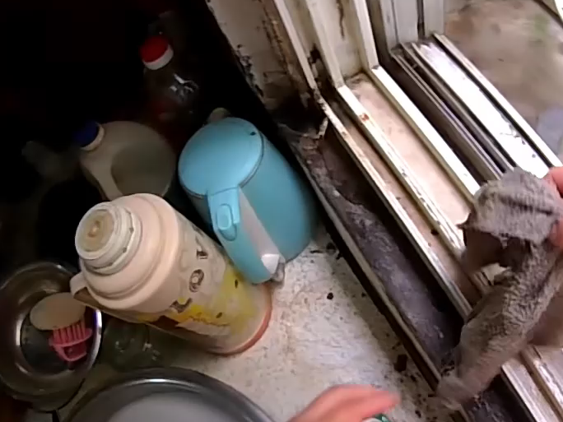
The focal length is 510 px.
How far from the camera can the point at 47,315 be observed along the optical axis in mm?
645

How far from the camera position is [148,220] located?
0.47 m

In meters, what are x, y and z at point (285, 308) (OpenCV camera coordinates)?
(0.005, 0.135, 0.695)

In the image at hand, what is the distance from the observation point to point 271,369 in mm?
666

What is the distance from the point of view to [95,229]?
441 millimetres

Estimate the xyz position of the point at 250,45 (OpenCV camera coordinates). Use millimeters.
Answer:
(-38, -173, 509)

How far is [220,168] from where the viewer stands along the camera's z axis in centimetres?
56.5

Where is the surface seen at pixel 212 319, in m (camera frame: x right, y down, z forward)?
(-0.081, 0.120, 0.567)

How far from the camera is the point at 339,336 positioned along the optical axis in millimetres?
652

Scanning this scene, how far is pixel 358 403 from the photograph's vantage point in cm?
32.6

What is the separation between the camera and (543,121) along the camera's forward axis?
19.68 inches

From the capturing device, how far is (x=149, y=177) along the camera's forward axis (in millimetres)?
643
